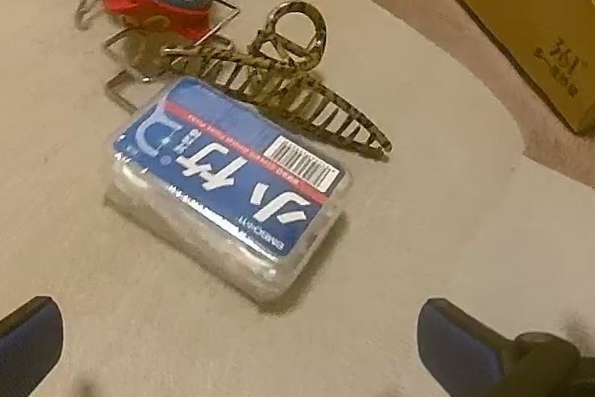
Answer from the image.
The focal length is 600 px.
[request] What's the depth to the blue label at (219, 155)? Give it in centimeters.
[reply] From where the picture was taken, the blue label at (219, 155) is about 21.8 cm away.
